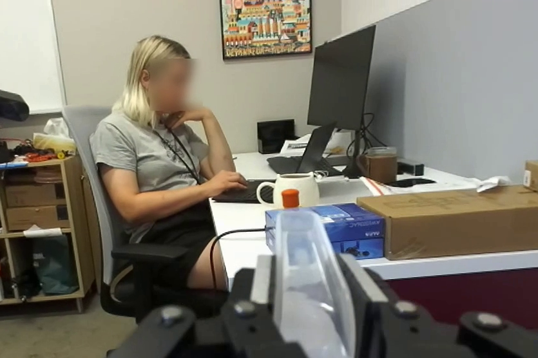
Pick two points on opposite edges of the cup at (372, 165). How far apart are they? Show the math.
Real size: about 11.2 cm
Edges: (358, 165), (397, 165)
Size in pixels = 397 - 358 = 39 px
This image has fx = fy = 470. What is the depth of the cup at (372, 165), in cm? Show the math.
Depth = focal length * real size / size in pixels = 470 * 11.2 / 39 = 135.0 cm
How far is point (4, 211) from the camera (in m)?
2.107
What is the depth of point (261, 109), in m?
2.899
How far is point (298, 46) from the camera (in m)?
2.821
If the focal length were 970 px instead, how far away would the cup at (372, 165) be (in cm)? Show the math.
Depth = focal length * real size / size in pixels = 970 * 11.2 / 39 = 278.6 cm
